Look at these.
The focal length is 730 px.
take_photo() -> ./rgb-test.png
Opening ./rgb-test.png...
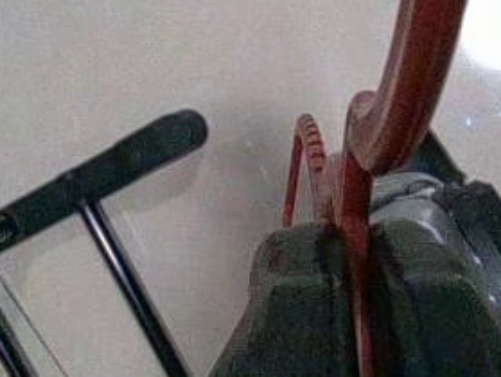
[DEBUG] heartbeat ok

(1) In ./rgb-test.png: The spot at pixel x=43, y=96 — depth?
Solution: 666 mm
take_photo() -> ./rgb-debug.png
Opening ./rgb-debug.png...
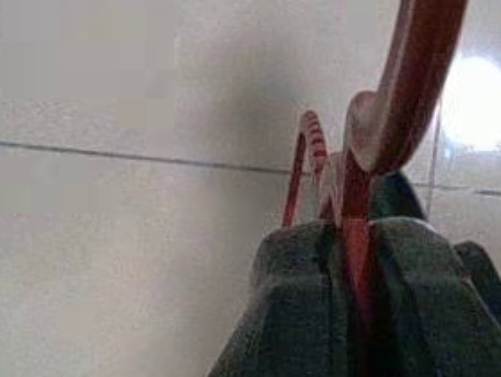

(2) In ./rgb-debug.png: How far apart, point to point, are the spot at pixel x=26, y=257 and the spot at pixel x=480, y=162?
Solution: 416 mm
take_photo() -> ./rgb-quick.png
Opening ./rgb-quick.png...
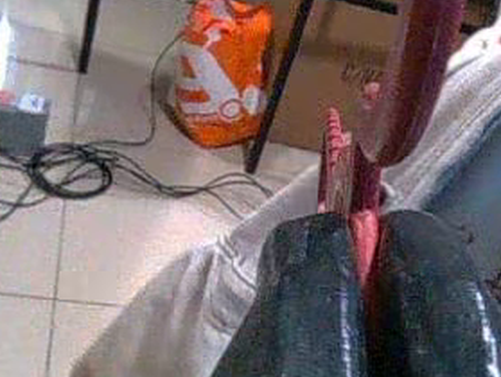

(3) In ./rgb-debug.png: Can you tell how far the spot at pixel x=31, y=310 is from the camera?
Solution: 695 mm
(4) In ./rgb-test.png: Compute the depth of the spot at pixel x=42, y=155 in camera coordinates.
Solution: 675 mm
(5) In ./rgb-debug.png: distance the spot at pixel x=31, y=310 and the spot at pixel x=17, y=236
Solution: 72 mm
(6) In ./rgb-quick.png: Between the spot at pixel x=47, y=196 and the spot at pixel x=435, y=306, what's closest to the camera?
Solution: The spot at pixel x=435, y=306
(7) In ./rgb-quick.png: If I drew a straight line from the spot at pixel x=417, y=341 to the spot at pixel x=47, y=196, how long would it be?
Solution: 1395 mm
